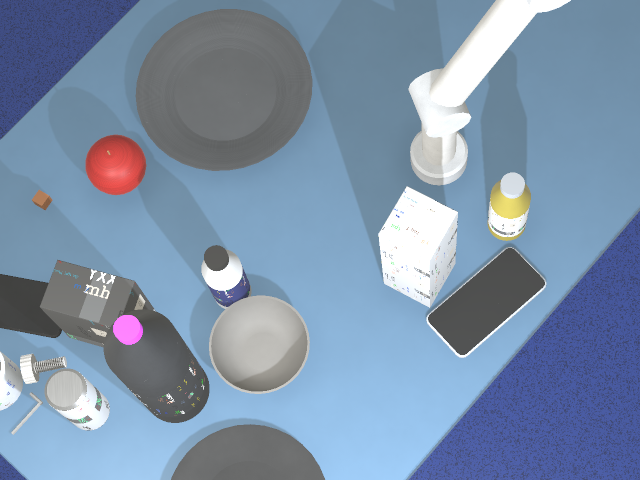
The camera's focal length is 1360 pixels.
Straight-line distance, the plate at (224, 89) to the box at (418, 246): 1.5 ft.
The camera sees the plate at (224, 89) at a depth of 6.3 ft.
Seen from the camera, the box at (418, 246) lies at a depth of 5.3 ft.
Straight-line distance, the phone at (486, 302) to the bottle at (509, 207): 0.5 ft.
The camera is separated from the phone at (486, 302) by 5.9 ft.
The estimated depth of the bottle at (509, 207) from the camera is 5.6 ft.
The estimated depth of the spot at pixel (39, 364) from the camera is 5.9 ft.
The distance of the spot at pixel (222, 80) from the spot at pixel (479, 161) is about 1.3 ft.
